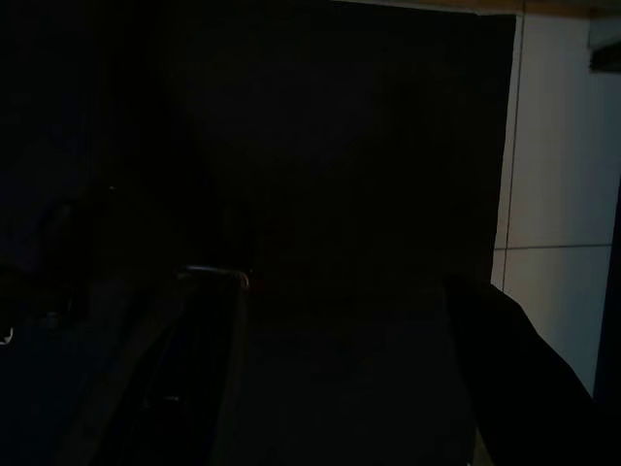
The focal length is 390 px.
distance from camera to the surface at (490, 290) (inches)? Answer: 4 inches
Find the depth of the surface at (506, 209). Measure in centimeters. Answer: 70 centimeters
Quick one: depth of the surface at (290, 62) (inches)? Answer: 24 inches
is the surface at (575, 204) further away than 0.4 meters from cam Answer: Yes
